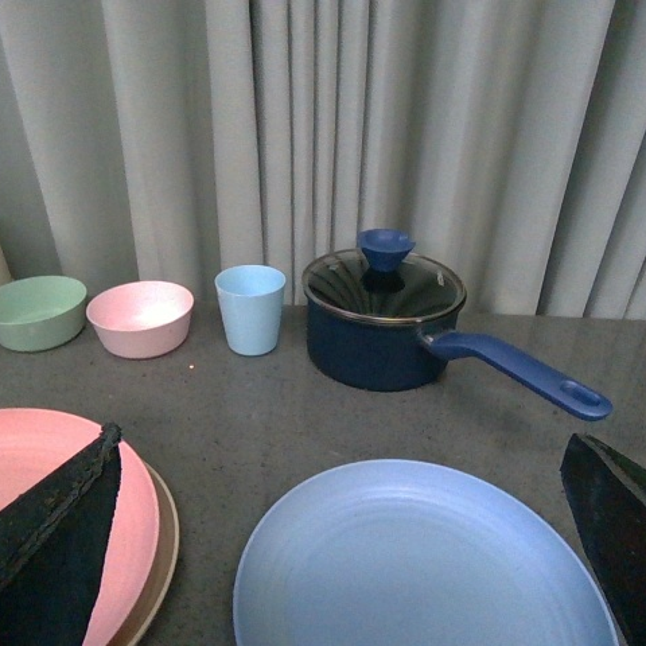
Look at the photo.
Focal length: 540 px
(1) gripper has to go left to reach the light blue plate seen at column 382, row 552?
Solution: no
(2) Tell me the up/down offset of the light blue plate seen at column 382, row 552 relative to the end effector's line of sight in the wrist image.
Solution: Around 255 millimeters down, I think.
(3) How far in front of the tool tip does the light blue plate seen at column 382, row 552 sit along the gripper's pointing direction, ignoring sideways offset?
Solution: Close to 172 millimeters.
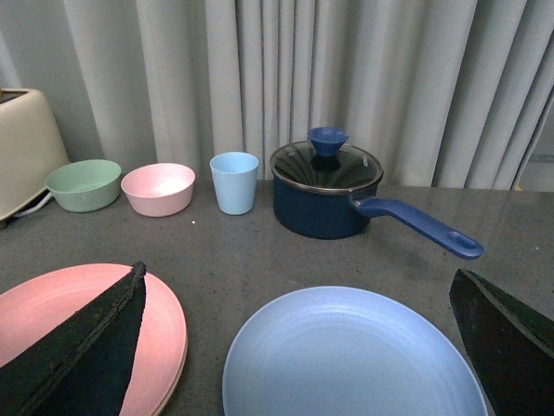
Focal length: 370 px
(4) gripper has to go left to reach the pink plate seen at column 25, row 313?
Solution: yes
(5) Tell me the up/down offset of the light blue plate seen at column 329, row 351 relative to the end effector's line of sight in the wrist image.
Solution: Around 256 millimeters down, I think.
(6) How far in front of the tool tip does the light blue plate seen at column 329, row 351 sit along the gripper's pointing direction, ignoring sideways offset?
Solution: Close to 172 millimeters.
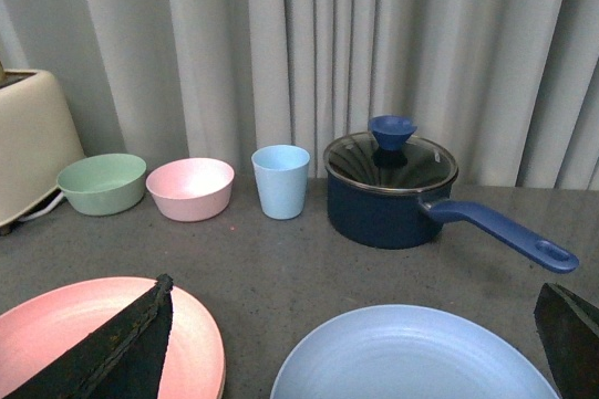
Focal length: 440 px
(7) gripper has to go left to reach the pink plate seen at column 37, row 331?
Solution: yes
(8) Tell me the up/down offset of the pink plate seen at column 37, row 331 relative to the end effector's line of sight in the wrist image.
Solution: Around 242 millimeters down, I think.
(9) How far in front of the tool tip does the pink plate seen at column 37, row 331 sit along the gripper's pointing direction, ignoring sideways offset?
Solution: Close to 213 millimeters.
